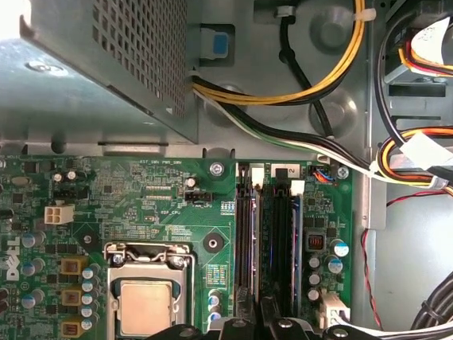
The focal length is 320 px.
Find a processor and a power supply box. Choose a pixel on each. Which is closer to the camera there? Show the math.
Processor: pixel (145, 306), depth ≈ 18.0 cm
Power supply box: pixel (102, 56), depth ≈ 6.8 cm
Comparison: 6.8 < 18.0
Answer: power supply box
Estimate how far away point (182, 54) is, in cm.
14.8
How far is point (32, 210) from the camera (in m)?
0.188
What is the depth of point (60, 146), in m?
0.192
